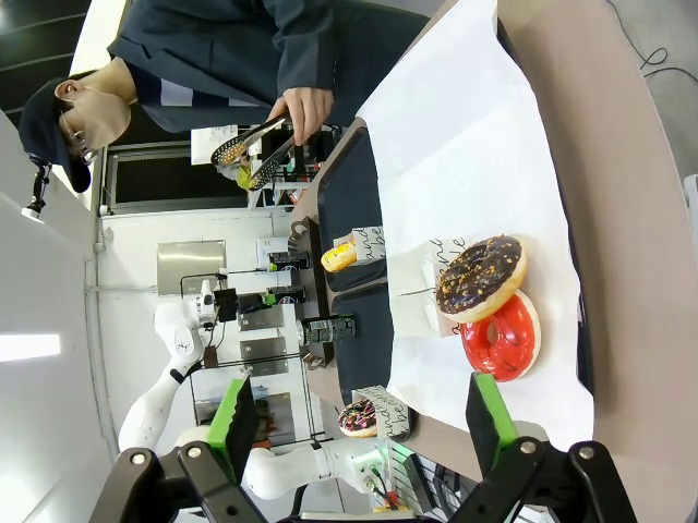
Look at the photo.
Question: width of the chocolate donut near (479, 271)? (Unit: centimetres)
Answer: 9.2

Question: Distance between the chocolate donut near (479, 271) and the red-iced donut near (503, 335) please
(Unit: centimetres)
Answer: 6.1

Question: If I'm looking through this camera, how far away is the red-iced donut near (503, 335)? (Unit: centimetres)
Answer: 32.6

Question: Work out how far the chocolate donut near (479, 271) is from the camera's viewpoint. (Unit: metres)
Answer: 0.321

